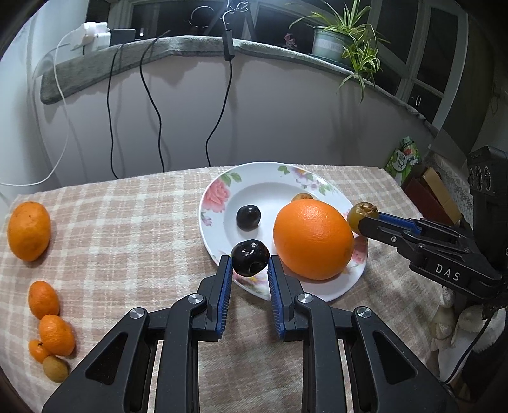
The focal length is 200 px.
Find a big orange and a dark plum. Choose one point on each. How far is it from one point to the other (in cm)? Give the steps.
Big orange: at (313, 238), depth: about 14.0 cm
Dark plum: at (251, 254), depth: about 11.7 cm
Offset across the image: about 4.7 cm
Depth offset = 14.0 - 11.7 = 2.3 cm
Distance = sqrt(offset across the image^2 + depth offset^2) = sqrt(4.7^2 + 2.3^2) = 5.2 cm
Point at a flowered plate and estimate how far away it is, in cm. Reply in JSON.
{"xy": [269, 185], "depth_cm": 24.1}
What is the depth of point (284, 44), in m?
0.789
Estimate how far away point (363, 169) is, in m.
0.373
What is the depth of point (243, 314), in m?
0.148
